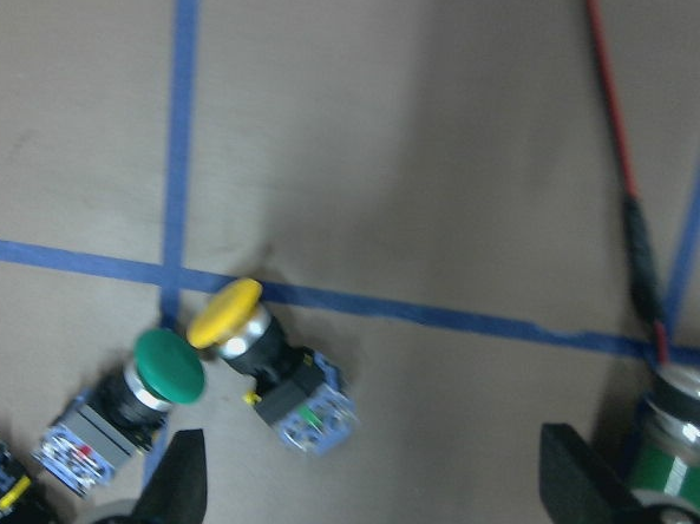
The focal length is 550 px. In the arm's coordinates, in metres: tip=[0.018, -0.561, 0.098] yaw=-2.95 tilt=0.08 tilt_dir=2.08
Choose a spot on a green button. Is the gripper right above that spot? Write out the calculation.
Green button: pixel (169, 365)
Spot straight below the gripper: (346, 319)
Error right in the picture: about -0.078 m
Error up in the picture: about -0.007 m
Picture right, in the arm's axes = (cos(yaw), sin(yaw)) = (cos(-2.95), sin(-2.95)) = (-0.982, -0.190)
Picture up, in the arm's axes = (-sin(yaw), cos(yaw)) = (0.190, -0.982)
Move = error right * picture right + error up * picture up = -0.078 * (-0.982, -0.190) + (-0.007) * (0.190, -0.982) = (0.075, 0.022) m
New position = tip + move = (0.018, -0.561) + (0.075, 0.022) = (0.093, -0.539) m
Distance to move = sqrt(0.075^2 + 0.022^2) = 0.078 m
Lined up (within 0.02 m)? 0.078 >= 0.02, so no
